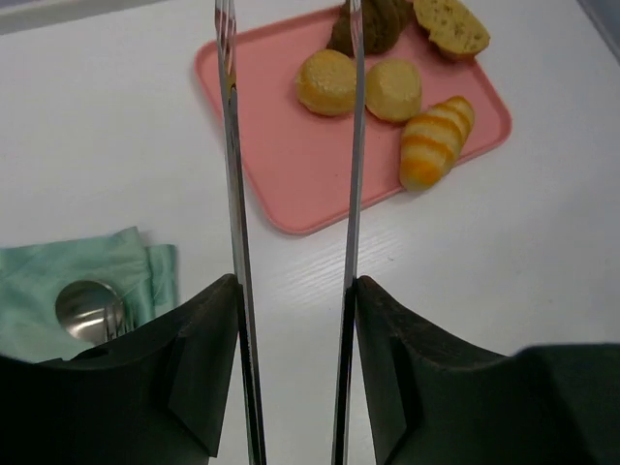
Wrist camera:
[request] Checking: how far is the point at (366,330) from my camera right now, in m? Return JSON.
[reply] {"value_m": 0.111}
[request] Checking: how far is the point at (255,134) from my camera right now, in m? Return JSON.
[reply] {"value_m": 0.373}
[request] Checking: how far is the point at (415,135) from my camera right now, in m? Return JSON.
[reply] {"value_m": 0.366}
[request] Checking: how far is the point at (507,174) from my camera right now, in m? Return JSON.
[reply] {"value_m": 0.420}
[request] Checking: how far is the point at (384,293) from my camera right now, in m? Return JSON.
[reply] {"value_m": 0.117}
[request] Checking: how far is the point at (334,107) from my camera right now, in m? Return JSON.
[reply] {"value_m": 0.368}
